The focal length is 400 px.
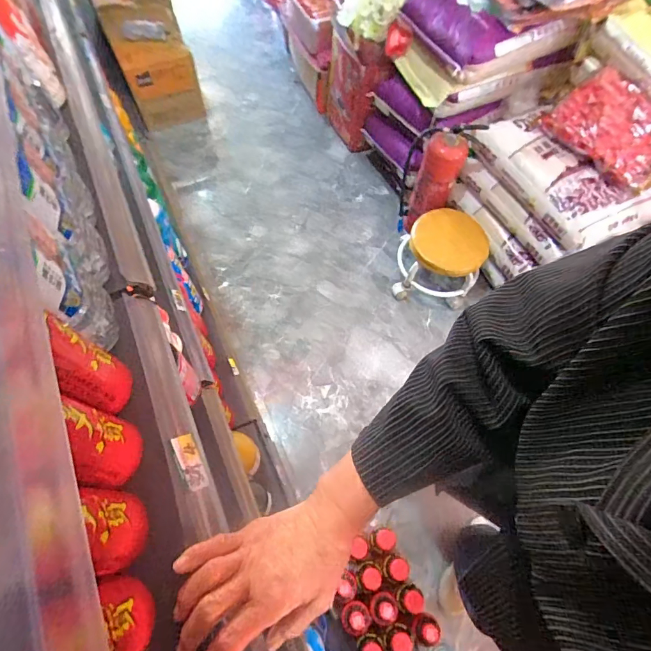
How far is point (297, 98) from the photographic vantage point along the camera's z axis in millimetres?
1852

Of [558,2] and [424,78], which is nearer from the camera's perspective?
[558,2]

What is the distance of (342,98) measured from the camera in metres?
1.534

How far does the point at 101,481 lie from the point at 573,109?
4.435ft

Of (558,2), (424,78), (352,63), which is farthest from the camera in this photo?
(352,63)

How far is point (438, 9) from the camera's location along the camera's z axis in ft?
3.866

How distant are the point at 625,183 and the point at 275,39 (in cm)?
180.8

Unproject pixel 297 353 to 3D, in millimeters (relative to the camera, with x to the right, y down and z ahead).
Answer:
(-93, 91, 1322)

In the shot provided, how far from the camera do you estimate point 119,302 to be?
43.5 cm

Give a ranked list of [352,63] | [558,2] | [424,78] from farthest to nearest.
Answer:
[352,63] > [424,78] > [558,2]

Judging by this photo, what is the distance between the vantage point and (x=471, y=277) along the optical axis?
1.342 m

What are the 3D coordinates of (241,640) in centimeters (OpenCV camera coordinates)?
(-6.0, 22.4, 28.7)

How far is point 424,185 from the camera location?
1.313 metres

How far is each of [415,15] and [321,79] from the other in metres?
0.572

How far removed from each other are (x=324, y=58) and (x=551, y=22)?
0.892m

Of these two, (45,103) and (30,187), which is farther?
(45,103)

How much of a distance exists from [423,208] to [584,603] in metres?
1.369

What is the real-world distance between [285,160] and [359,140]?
31.8 centimetres

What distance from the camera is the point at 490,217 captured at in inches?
50.70

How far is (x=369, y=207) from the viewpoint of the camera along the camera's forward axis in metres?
1.595

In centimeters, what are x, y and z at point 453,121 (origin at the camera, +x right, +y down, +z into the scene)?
(41.9, -66.6, 132.0)

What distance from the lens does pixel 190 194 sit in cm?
155.5

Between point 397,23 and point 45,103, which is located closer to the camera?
point 45,103
